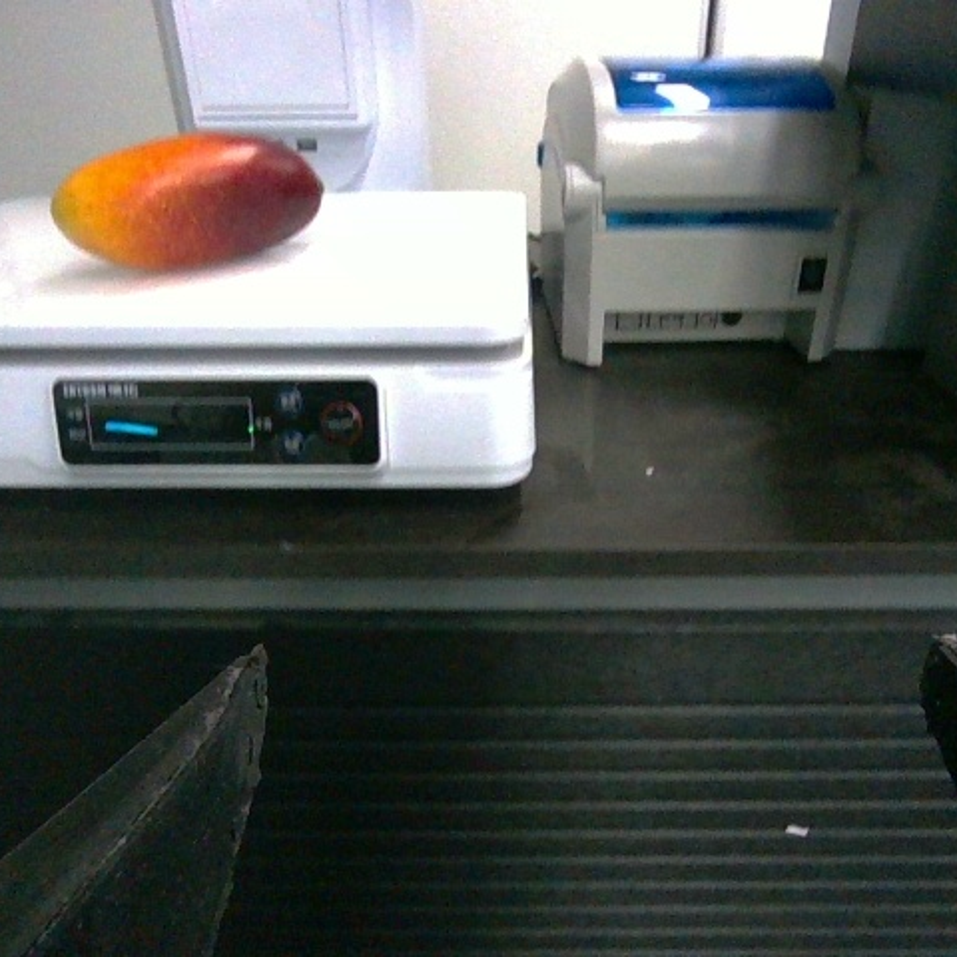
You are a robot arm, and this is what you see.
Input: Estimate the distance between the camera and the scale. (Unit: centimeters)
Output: 32.1 cm
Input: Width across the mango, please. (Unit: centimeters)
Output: 6.0 cm
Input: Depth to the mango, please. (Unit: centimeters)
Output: 35.5 cm
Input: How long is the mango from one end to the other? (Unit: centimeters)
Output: 11.7 cm
